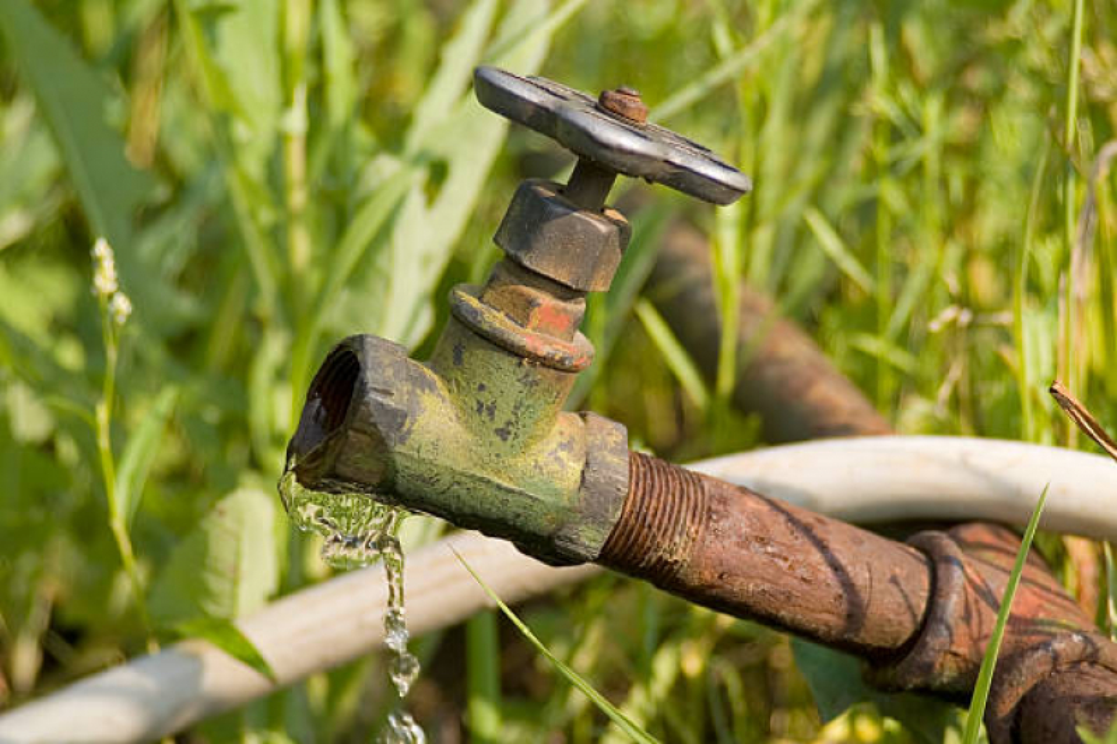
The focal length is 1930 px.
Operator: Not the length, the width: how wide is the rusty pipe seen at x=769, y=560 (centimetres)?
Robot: 2.7 cm
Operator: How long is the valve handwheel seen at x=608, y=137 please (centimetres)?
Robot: 6.0 cm
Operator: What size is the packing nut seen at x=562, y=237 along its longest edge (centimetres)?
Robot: 2.7 cm
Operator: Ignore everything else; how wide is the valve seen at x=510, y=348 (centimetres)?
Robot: 6.1 cm
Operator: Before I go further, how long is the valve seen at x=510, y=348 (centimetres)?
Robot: 10.1 cm
